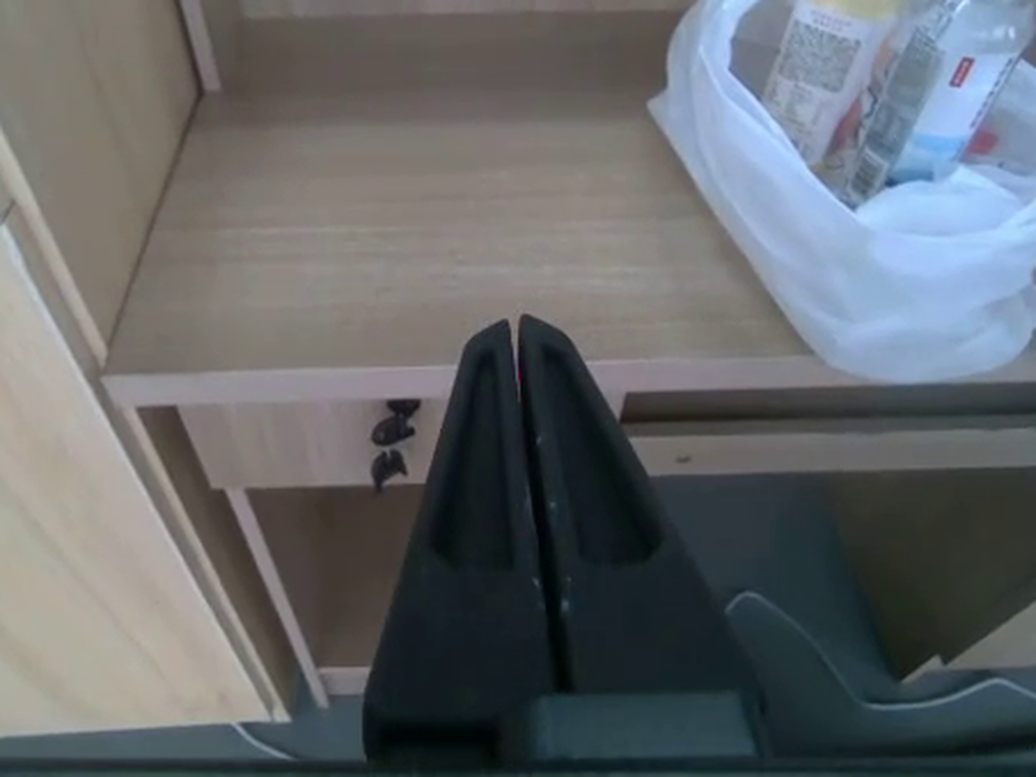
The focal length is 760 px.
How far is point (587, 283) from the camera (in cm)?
50.7
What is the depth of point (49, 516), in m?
0.55
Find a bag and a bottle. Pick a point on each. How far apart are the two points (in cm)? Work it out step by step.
Bag: at (901, 280), depth: about 40.1 cm
Bottle: at (972, 35), depth: about 41.8 cm
Gap in the image plane: about 14.5 cm
Depth gap = 41.8 - 40.1 = 1.7 cm
Total distance = sqrt(gap in the image plane^2 + depth gap^2) = sqrt(14.5^2 + 1.7^2) = 14.6 cm
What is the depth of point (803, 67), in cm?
52.9
